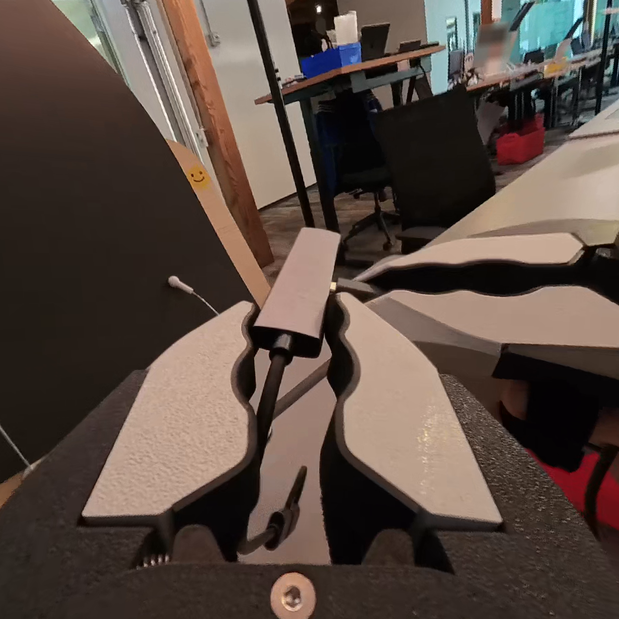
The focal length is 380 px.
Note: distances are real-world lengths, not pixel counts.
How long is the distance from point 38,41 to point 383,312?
0.464 meters

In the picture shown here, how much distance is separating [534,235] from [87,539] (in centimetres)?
18.0

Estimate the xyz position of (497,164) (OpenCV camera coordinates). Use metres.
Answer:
(2.155, -1.653, 4.605)

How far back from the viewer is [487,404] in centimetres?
14.8

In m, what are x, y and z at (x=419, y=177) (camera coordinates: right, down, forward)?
(0.393, -0.470, 1.430)

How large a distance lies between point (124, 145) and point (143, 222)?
0.261 ft

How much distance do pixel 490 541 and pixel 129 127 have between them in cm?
44.5

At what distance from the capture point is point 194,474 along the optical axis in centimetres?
6.7

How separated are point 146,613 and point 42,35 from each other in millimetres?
524

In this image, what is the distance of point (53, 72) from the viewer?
37.5 cm

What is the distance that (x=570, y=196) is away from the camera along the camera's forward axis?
1040 mm

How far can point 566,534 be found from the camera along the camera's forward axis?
0.060 m

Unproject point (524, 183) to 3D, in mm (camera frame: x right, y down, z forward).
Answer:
(674, -392, 1254)

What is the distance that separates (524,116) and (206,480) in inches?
226.17

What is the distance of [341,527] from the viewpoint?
1.061ft

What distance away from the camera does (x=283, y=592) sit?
0.049m

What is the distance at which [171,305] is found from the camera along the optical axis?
36.7 centimetres

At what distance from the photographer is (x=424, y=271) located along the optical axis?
156 mm
